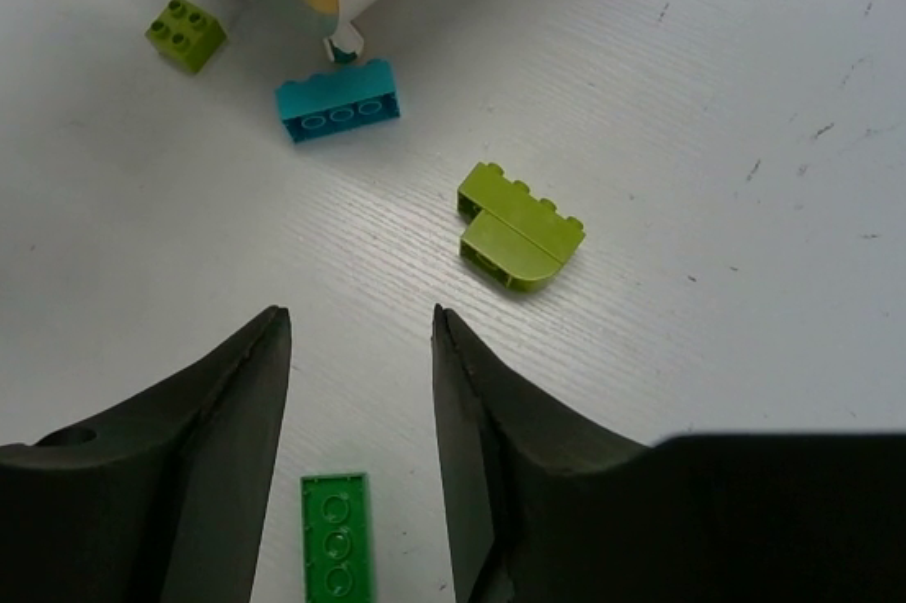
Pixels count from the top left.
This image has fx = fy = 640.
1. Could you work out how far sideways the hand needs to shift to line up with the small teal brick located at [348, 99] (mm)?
Left by 16 mm.
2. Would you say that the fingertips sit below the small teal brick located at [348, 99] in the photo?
Yes.
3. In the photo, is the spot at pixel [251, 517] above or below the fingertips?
Below.
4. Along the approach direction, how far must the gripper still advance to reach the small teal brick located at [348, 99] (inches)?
7.6 in.
